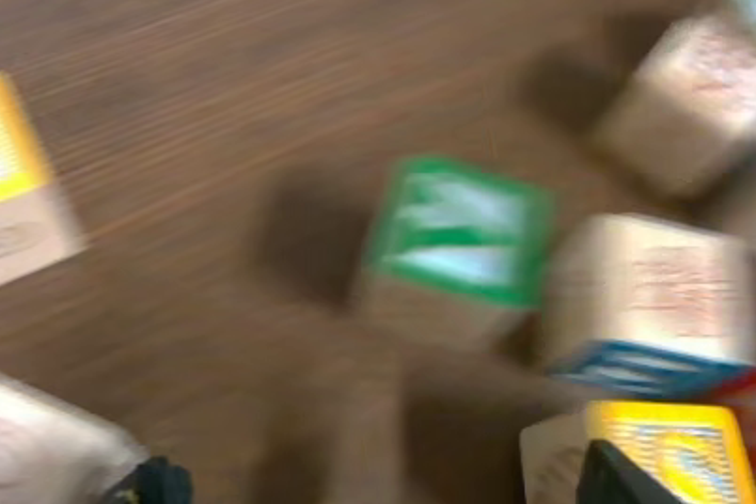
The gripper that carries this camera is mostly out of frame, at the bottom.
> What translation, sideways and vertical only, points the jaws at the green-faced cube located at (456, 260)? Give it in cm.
2.0 to the right, 2.0 up
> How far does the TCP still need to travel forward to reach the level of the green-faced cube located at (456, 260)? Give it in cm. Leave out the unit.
4.2
